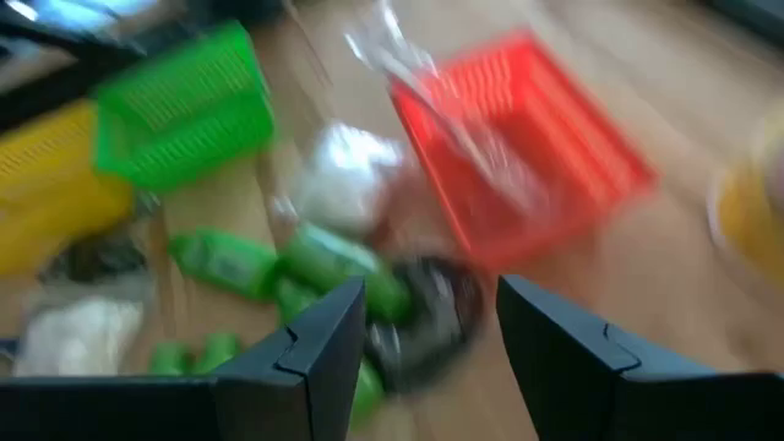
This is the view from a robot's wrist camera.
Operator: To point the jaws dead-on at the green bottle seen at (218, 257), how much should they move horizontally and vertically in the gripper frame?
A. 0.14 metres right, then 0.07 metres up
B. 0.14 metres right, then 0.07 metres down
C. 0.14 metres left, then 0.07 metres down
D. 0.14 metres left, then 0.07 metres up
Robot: C
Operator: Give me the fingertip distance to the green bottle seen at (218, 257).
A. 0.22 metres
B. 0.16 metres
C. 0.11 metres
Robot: A
